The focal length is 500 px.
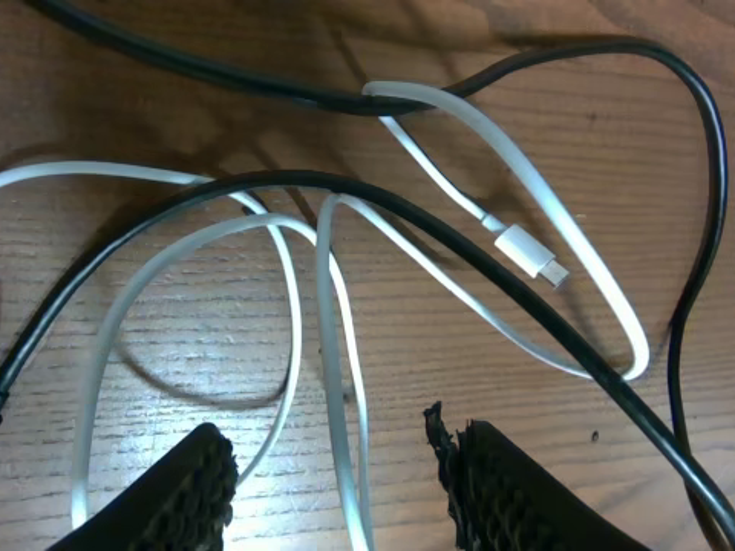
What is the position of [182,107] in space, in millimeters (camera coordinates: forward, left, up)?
(131, 50, 45)

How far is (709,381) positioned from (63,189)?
282 millimetres

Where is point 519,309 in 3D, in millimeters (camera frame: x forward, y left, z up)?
(191, -57, -13)

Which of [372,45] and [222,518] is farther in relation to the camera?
[372,45]

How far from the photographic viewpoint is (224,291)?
147 mm

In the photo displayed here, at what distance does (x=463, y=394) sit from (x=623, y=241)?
0.293 feet

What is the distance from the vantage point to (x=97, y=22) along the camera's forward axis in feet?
0.389

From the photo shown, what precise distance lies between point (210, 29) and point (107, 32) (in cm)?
2.5

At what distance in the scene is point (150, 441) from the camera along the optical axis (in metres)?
0.149

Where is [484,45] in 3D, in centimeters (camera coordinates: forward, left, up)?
(16.0, -3.7, 7.3)

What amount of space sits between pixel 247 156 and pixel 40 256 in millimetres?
61

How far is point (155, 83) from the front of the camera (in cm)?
12.7

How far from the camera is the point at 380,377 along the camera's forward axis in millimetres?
175

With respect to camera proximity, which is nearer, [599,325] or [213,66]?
[213,66]

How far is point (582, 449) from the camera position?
223 mm

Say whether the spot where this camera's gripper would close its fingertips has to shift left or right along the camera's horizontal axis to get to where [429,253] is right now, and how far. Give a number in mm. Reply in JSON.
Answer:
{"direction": "right", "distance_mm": 26}

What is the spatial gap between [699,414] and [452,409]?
14.3 cm

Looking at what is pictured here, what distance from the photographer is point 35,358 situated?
0.433ft

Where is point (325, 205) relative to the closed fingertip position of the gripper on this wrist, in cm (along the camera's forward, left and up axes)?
(5.0, 0.7, 5.4)

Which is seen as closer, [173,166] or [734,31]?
[173,166]

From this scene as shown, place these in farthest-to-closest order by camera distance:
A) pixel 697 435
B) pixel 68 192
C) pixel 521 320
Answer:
1. pixel 697 435
2. pixel 521 320
3. pixel 68 192

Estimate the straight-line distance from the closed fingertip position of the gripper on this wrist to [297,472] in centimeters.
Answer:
8.6

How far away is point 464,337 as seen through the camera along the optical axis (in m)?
0.184

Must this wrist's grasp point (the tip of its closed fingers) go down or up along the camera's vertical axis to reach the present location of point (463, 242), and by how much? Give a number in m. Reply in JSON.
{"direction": "up", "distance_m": 0.043}

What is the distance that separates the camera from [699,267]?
220 mm

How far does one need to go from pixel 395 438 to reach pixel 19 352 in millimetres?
124

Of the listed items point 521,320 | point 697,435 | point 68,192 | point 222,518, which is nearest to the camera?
point 222,518
